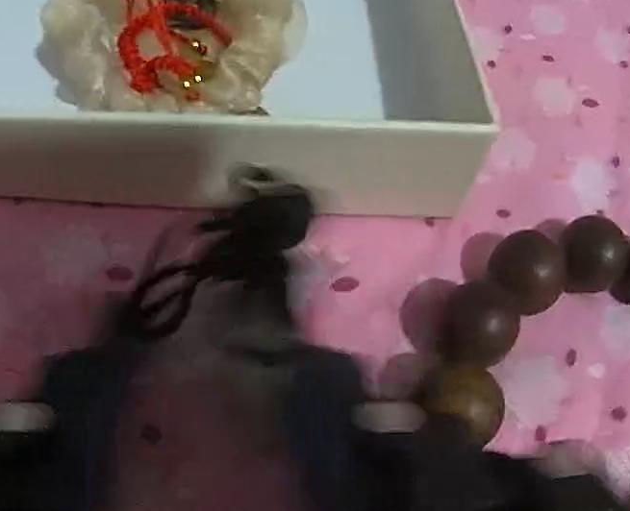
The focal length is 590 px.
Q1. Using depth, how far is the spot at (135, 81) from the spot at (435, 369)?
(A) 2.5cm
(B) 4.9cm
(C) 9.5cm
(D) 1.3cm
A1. (C)

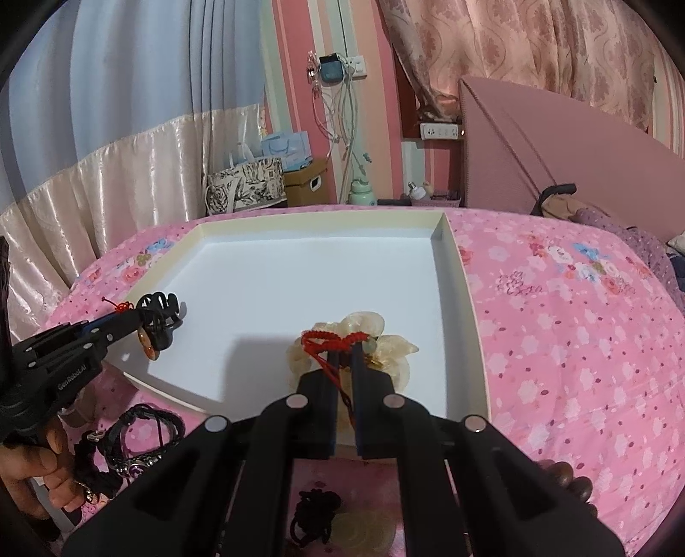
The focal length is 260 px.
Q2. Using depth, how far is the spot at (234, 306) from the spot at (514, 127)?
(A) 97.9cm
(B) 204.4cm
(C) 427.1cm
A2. (A)

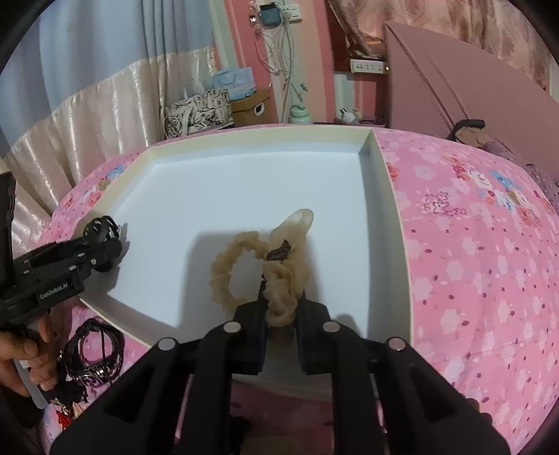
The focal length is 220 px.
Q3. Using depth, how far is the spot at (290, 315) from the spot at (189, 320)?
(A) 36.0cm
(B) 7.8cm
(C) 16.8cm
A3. (B)

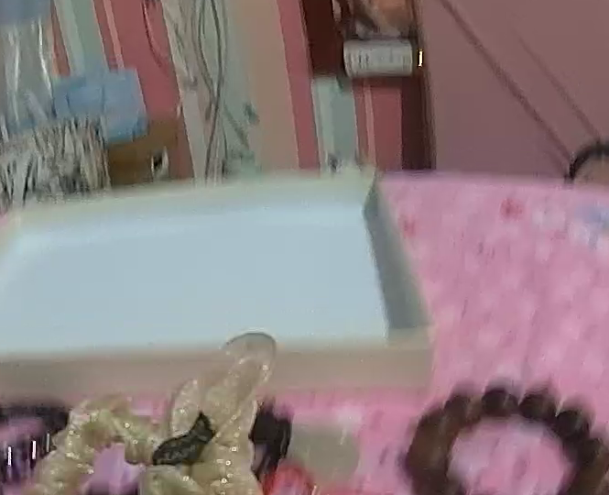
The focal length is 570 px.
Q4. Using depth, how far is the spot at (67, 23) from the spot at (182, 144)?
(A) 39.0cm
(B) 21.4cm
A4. (A)

